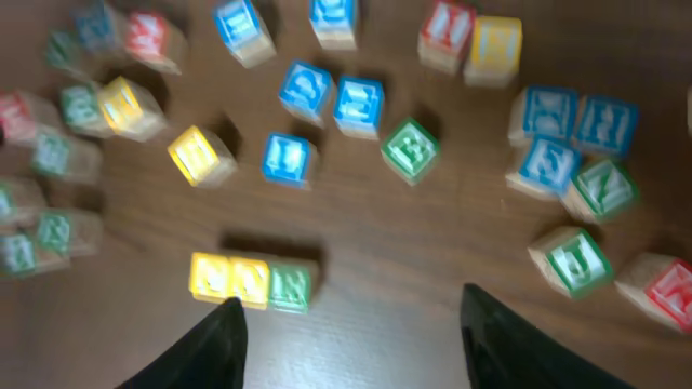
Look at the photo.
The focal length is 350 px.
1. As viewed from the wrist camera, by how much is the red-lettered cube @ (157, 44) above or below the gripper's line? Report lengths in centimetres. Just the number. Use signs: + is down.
-6.3
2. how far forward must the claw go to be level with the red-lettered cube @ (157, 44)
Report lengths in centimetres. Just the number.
22.4
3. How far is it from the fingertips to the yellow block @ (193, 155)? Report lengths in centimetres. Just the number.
21.3
